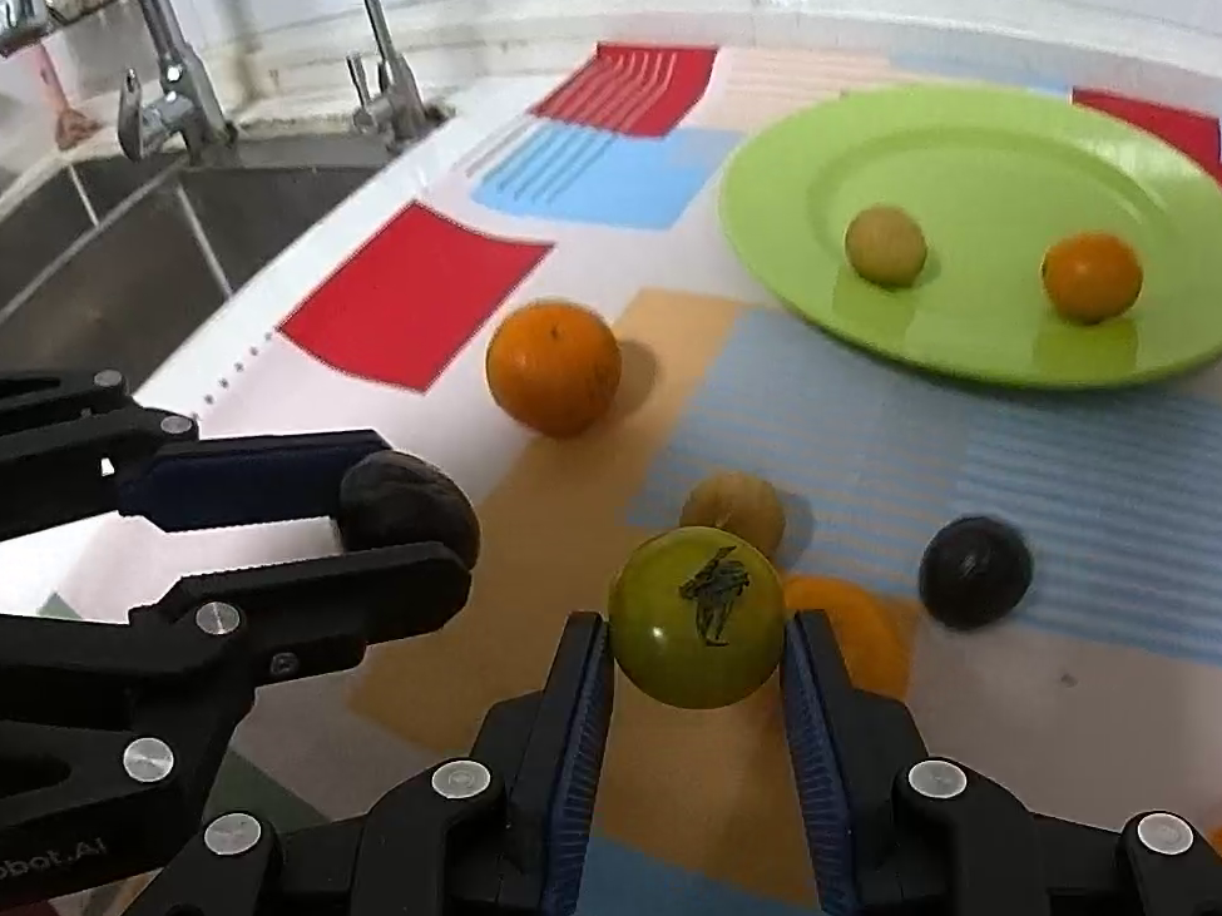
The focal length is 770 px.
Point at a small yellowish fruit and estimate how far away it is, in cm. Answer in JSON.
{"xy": [884, 244], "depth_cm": 24.8}
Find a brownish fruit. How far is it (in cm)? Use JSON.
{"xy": [731, 505], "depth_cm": 17.9}
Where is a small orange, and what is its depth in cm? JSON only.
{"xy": [1091, 275], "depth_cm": 22.1}
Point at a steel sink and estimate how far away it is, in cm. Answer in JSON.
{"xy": [97, 255], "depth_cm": 50.5}
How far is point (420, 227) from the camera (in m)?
0.322
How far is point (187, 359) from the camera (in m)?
0.293
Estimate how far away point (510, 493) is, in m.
0.221
